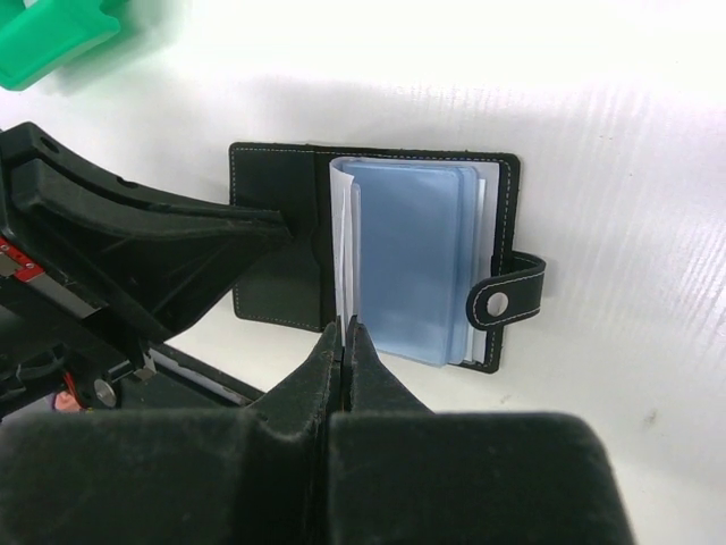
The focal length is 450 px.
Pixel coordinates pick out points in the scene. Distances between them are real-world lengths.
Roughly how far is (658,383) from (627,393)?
13 mm

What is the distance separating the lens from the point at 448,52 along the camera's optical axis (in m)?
0.181

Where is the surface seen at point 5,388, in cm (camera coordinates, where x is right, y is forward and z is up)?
(-31.8, 38.8, -10.0)

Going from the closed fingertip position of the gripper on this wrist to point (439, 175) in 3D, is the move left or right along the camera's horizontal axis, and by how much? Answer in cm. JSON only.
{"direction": "right", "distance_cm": 3.7}

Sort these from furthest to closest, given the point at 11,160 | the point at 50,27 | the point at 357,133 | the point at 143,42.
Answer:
the point at 143,42, the point at 50,27, the point at 357,133, the point at 11,160

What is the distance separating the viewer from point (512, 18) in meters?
0.166

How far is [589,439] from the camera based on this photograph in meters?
0.033

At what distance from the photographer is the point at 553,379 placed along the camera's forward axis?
20.5 cm

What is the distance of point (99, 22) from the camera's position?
0.786 ft

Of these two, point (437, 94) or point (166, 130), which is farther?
point (166, 130)

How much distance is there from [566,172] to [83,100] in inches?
12.23

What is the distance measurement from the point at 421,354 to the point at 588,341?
0.246ft

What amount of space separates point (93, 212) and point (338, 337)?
0.347 ft

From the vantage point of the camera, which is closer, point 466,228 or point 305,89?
point 466,228

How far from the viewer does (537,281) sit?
0.180 meters

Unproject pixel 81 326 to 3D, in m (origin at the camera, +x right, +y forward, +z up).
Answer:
(-0.112, 0.173, -0.020)

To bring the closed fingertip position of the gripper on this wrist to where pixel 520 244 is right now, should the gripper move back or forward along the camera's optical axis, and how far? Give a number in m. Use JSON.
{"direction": "forward", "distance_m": 0.043}

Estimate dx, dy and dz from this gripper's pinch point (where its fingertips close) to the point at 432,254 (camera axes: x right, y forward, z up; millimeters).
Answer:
(35, 48, 28)

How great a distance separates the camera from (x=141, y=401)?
39.4 centimetres

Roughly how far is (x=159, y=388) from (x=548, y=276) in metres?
0.328

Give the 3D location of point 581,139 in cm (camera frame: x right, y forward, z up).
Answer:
(8.2, 16.8, 5.2)

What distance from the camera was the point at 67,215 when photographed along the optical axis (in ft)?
0.499

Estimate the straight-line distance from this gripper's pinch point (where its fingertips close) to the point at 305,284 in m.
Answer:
0.106

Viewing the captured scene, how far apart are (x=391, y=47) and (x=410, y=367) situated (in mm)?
157

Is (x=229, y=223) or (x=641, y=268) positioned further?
(x=229, y=223)

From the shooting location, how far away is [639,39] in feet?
0.493

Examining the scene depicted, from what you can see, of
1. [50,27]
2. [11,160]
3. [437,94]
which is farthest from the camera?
[50,27]
